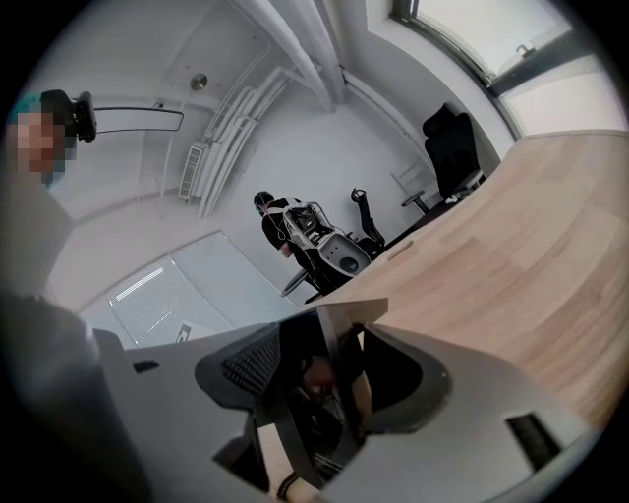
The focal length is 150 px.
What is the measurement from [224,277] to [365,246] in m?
2.09

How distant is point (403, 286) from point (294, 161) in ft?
7.05

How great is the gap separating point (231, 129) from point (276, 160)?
0.77 m

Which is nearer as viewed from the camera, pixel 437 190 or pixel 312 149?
pixel 437 190

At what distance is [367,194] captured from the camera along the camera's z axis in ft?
5.92

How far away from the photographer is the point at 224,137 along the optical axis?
1.50 meters

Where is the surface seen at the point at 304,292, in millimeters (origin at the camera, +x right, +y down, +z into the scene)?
(-242, 737, 2671)

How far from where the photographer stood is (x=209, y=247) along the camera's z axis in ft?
7.09

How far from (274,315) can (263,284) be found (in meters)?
0.58

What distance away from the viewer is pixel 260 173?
2.09 metres

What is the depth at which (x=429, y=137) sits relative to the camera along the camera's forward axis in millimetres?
860

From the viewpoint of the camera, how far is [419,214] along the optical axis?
167.7cm

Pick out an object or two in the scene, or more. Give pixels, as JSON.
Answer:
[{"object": "telephone", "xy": [322, 338]}]

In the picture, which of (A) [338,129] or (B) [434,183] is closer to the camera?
(B) [434,183]

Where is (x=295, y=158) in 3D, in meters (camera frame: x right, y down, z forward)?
(-0.310, -1.318, 1.879)

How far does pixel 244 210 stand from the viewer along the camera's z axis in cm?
239.4

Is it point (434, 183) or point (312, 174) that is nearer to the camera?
point (434, 183)

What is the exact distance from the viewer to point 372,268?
522 mm
